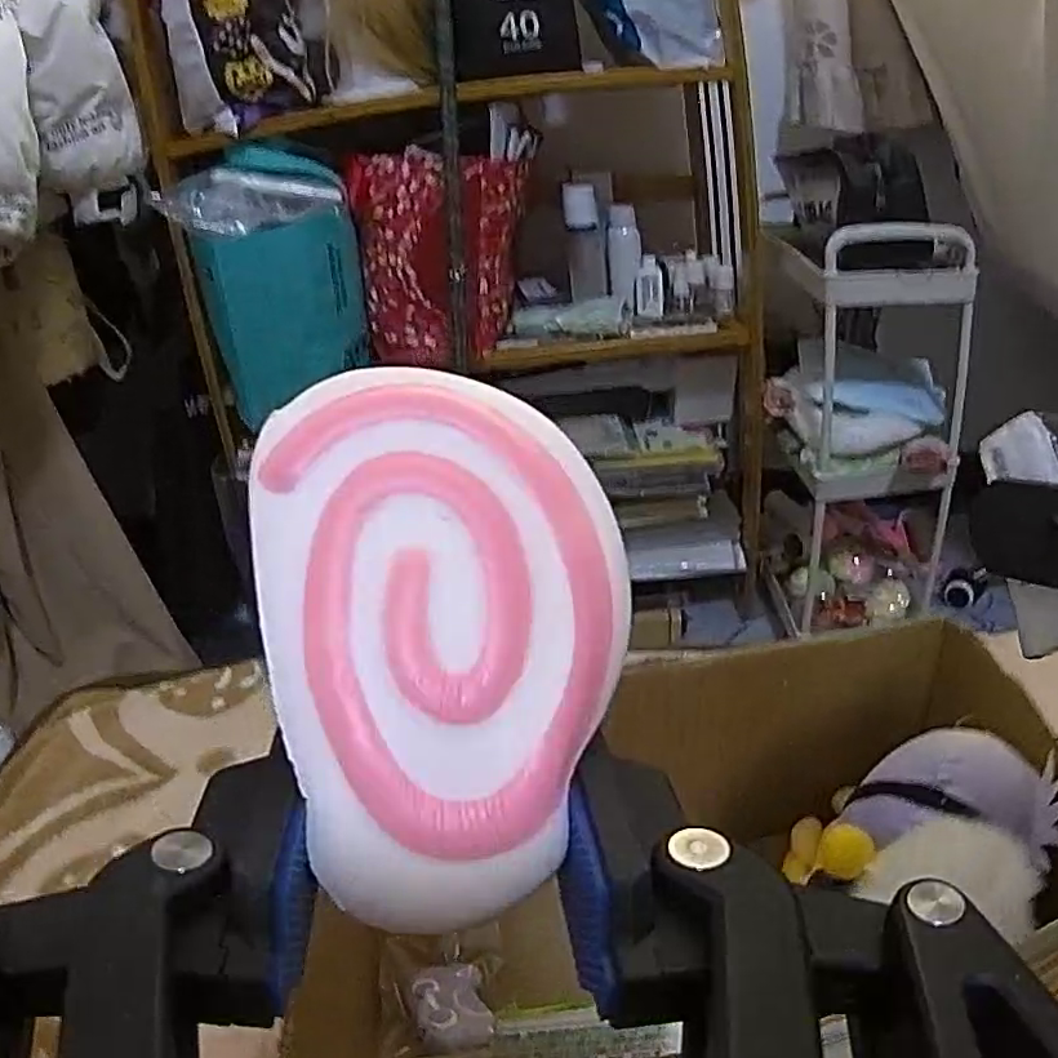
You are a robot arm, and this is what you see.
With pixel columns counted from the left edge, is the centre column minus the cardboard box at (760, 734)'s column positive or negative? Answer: Negative.
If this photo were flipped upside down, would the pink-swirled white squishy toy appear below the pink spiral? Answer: Yes.
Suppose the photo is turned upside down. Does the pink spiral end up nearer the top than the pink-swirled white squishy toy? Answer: Yes.
